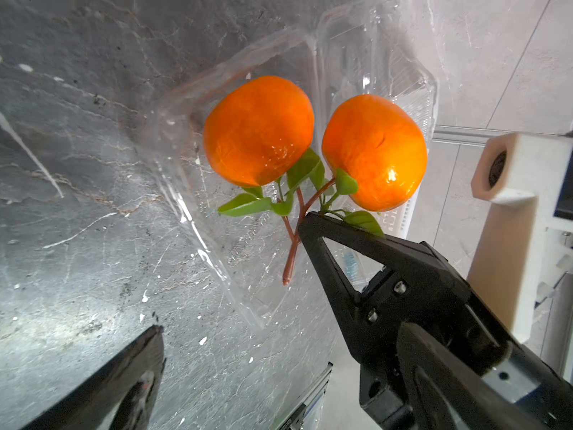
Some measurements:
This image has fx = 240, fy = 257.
- horizontal and vertical gripper correction for the orange at column 374, row 142: 5 cm right, then 6 cm up.
- side offset from the gripper to the container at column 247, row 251: 4 cm left.
- fingertip plane to the container: 14 cm.
